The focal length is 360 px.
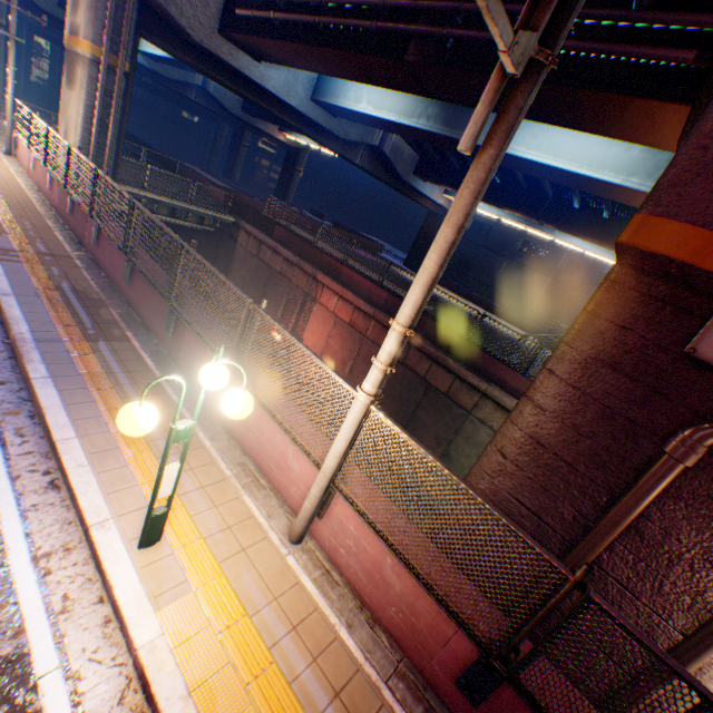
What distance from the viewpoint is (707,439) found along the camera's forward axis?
321cm

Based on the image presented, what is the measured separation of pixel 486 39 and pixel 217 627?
38.5 feet

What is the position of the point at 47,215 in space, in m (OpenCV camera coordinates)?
(-9.31, -4.24, 10.73)

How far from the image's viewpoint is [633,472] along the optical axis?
3.81 m

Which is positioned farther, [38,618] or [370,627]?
[370,627]

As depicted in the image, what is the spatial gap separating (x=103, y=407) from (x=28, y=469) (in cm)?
118

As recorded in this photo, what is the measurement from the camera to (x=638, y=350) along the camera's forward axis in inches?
147

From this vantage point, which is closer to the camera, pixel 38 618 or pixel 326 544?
pixel 38 618

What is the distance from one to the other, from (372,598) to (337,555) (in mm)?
630

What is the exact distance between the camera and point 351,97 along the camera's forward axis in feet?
58.0

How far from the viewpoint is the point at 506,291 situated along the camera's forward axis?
4425 centimetres

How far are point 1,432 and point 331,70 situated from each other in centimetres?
1505

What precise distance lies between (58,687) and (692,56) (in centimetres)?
1168

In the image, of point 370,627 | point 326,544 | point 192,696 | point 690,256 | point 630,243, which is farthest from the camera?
point 326,544

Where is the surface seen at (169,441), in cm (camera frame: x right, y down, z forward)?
(-170, 78, 324)

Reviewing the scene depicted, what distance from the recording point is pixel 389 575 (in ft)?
13.1

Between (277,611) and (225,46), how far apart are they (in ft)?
67.6

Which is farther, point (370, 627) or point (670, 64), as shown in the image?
point (670, 64)

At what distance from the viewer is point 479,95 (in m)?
9.70

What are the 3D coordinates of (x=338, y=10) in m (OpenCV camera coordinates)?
(-0.58, -10.83, 11.16)

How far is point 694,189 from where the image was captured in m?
3.39

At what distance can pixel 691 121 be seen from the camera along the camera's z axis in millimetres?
5492

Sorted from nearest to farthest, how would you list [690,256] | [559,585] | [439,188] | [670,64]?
[559,585], [690,256], [670,64], [439,188]
